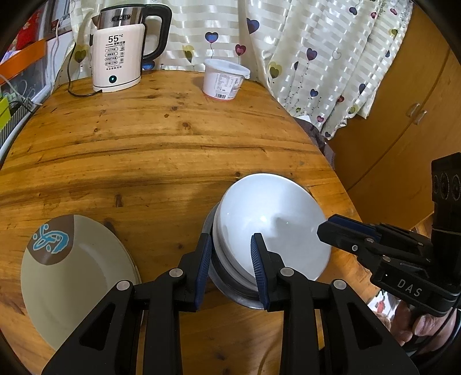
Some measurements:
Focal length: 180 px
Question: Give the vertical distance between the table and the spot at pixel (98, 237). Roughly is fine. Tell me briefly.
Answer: It's 3 cm up.

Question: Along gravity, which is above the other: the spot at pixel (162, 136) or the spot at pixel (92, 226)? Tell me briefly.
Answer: It's the spot at pixel (92, 226).

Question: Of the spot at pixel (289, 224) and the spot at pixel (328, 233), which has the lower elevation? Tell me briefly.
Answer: The spot at pixel (289, 224) is lower.

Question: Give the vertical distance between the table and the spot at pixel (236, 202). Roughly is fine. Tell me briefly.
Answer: Its height is 7 cm.

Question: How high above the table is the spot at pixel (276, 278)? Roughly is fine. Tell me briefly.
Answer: It's 12 cm up.

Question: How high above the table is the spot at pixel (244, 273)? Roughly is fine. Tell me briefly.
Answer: Its height is 7 cm.

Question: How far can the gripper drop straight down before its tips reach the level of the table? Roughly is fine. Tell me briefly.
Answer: The drop is 7 cm.

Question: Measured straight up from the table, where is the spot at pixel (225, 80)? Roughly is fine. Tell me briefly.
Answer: It's 6 cm up.

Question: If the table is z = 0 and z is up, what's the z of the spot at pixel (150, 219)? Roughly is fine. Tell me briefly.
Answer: Its height is 0 cm.

